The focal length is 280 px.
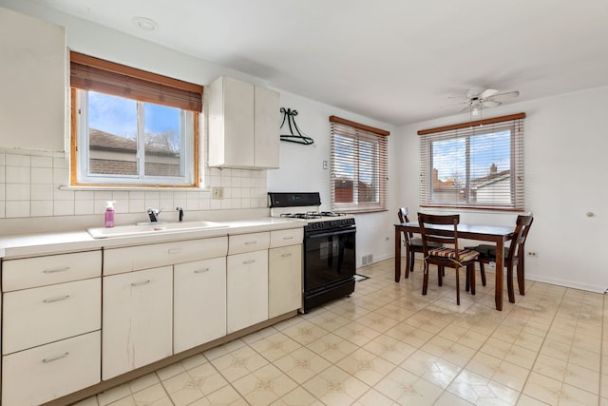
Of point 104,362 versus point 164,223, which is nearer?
point 104,362

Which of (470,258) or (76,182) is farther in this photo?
(470,258)

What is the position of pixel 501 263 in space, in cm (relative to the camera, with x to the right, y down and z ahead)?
(197, 61, 279)

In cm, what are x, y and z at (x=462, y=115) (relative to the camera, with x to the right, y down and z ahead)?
(245, -135, 432)

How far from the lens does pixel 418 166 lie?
4852 mm

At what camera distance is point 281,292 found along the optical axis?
8.14ft

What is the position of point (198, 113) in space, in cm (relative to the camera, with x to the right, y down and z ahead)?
(-101, -85, 266)

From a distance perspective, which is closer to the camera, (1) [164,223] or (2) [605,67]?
(1) [164,223]

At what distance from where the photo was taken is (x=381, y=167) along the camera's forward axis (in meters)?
4.78

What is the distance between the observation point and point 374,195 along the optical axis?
184 inches

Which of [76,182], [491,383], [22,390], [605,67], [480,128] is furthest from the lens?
[480,128]

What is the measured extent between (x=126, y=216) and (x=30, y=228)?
54 cm

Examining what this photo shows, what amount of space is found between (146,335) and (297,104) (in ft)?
9.35

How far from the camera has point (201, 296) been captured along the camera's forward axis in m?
2.00

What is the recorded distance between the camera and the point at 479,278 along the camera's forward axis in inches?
154

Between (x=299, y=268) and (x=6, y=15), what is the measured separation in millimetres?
2541

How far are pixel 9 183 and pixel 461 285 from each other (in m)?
4.41

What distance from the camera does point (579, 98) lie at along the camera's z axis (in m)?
3.40

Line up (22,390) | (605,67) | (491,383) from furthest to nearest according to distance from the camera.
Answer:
(605,67) → (491,383) → (22,390)

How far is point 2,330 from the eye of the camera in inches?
52.5

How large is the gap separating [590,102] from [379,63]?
2.78m

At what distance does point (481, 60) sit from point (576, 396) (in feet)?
8.60

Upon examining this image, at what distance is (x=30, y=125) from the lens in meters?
1.62
